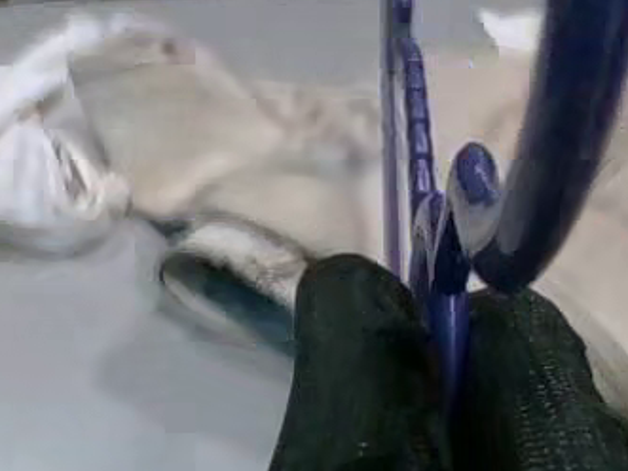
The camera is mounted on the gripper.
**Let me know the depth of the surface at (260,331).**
31.6 cm

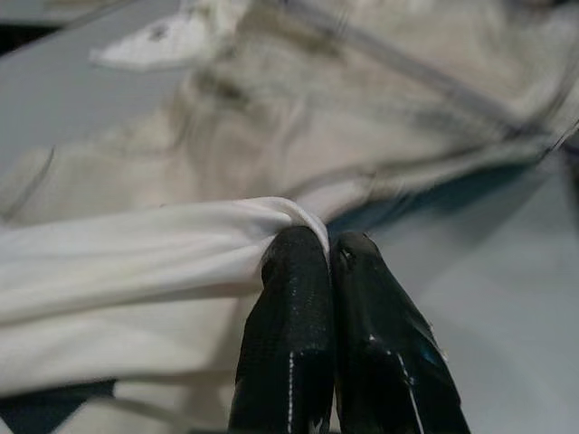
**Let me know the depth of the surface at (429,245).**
21.0 cm

